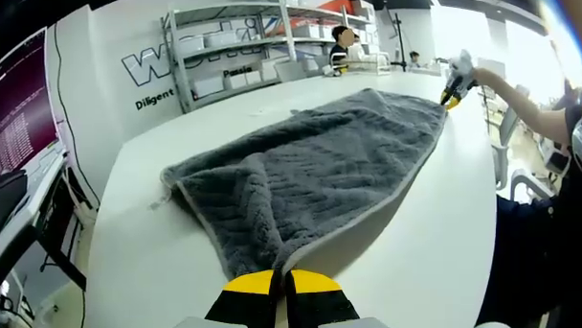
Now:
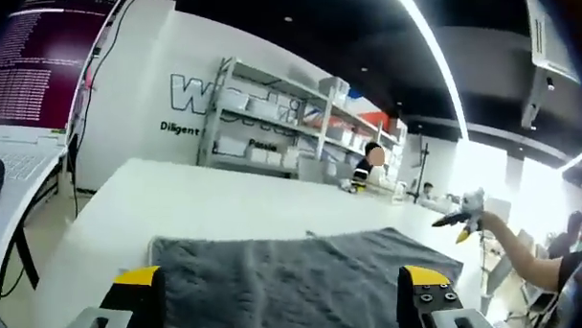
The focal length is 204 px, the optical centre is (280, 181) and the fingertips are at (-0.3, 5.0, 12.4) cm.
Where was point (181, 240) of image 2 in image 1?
[186, 160]
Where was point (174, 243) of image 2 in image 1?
[180, 165]
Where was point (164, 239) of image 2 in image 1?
[171, 167]
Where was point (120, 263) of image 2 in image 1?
[143, 203]
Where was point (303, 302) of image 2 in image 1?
[297, 148]
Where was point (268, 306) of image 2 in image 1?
[267, 158]
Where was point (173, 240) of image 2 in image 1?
[179, 164]
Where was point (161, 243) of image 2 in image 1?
[169, 170]
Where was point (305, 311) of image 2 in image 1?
[299, 152]
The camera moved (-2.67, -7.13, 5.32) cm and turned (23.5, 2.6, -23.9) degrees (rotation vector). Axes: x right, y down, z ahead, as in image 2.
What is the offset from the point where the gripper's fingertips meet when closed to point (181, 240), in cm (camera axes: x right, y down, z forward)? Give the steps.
Match in image 1: (186, 160)
Lens distortion: too large to triangulate
Estimated depth: about 28.3 cm
Right of the camera: about -15.5 cm
Down from the camera: about 9.2 cm
From the fingertips = (right, down, depth) - fingertips = (-15.5, 9.2, 28.3) - (-0.3, 5.0, 12.4) = (-15.2, 4.2, 15.9) cm
Between the fingers? no
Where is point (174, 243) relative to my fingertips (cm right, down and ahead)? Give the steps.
Match in image 1: (180, 165)
Lens distortion: too large to triangulate
Estimated depth: about 26.7 cm
Right of the camera: about -16.0 cm
Down from the camera: about 9.4 cm
From the fingertips = (right, down, depth) - fingertips = (-16.0, 9.4, 26.7) - (-0.3, 5.0, 12.4) = (-15.7, 4.4, 14.3) cm
Between the fingers? no
